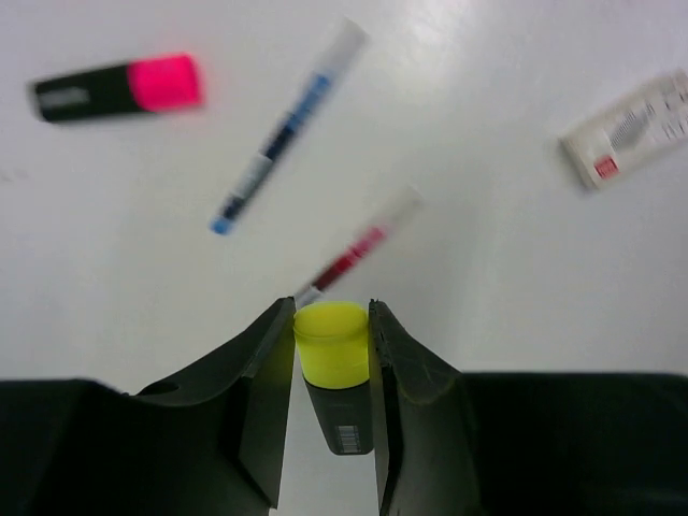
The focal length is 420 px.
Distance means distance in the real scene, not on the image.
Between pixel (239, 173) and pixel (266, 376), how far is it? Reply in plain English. Close to 18.6 cm.
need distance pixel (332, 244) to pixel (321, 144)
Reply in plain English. I get 5.9 cm.
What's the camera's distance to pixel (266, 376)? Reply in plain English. It's roughly 9.0 cm from the lens.
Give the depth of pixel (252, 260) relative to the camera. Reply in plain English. Maybe 26.8 cm.
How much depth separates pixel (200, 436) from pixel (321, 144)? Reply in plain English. I'd say 18.8 cm.
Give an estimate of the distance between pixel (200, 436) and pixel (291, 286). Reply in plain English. About 21.7 cm apart.
